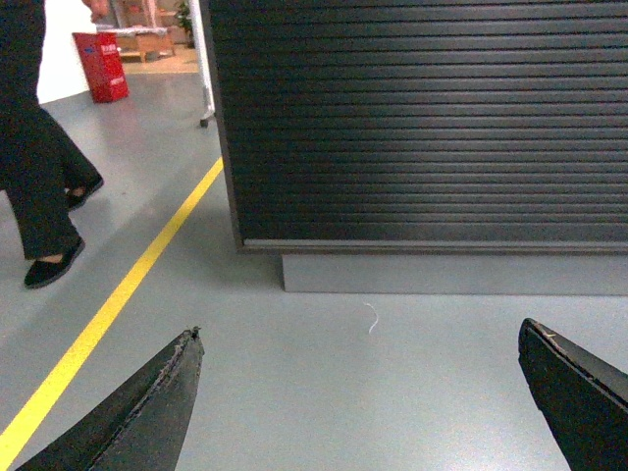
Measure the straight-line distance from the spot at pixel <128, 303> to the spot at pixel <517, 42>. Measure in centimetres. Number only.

102.7

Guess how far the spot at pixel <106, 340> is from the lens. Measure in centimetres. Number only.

89.4

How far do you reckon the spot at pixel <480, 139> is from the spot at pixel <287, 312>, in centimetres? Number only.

57.5

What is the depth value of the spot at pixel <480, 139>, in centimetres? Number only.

76.2

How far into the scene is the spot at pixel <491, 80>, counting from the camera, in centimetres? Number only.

70.9

